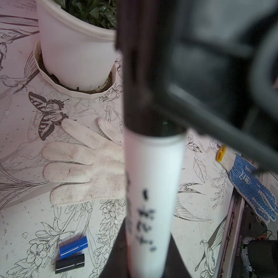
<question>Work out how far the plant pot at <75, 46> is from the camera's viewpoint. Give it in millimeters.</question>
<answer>241 millimeters</answer>
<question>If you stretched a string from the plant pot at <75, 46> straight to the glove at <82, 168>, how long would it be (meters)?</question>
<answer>0.179 meters</answer>
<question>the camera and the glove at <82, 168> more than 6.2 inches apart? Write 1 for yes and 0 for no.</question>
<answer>1</answer>
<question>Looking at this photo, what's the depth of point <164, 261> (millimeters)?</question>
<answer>61 millimeters</answer>
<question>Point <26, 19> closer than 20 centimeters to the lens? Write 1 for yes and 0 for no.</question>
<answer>0</answer>
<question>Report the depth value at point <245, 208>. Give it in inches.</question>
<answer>15.3 inches</answer>
